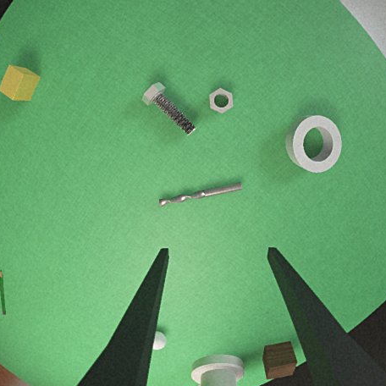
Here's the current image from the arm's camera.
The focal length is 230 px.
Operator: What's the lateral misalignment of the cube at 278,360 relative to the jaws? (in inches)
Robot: 4.4 in right
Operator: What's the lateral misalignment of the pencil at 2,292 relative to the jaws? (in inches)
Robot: 13.9 in left
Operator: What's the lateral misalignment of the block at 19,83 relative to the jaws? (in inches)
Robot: 7.2 in left
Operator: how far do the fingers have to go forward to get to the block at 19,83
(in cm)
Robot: 8.7 cm
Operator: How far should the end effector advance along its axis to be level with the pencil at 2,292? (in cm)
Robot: 11.2 cm
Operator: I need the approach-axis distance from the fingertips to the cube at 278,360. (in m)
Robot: 0.082 m
